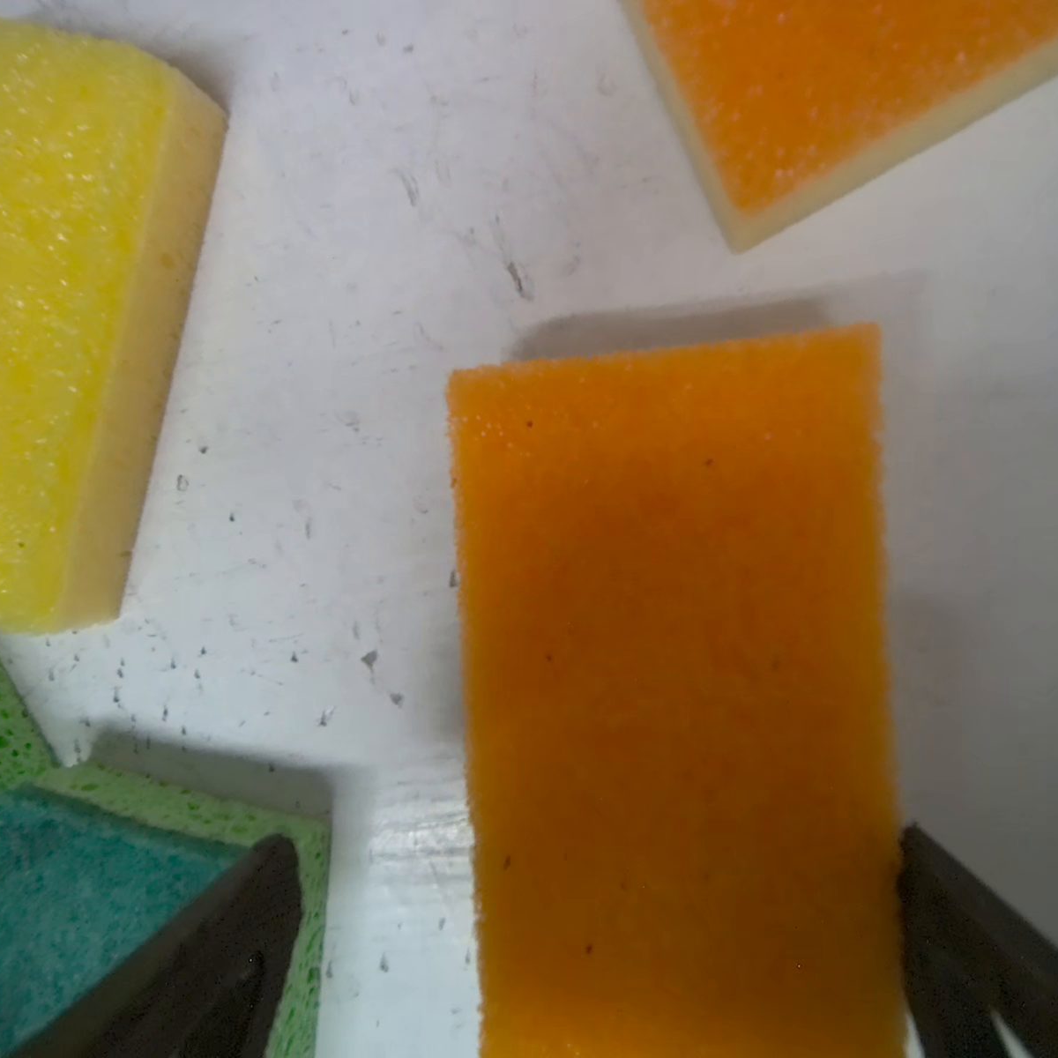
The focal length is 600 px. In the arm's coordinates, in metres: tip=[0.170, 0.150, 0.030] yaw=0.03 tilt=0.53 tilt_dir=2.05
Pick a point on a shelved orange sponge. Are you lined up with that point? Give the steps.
Shelved orange sponge: at (680, 773)
Going straight down, the gripper lands at: (586, 859)
Error right in the picture ~ 0.014 m
Error up in the picture ~ 0.014 m
Picture right, in the arm's axes = (cos(yaw), sin(yaw)) = (cos(0.03), sin(0.03)) = (1.000, 0.030)
Picture up, in the arm's axes = (-sin(yaw), cos(yaw)) = (-0.030, 1.000)
Move = error right * picture right + error up * picture up = 0.014 * (1.000, 0.030) + 0.014 * (-0.030, 1.000) = (0.014, 0.014) m
Target = tip + move = (0.170, 0.150) + (0.014, 0.014) = (0.184, 0.164) m
Distance to move = sqrt(0.014**2 + 0.014**2) = 0.01980 m
Lined up (within 0.02 m)? 0.01980 < 0.02, so yes
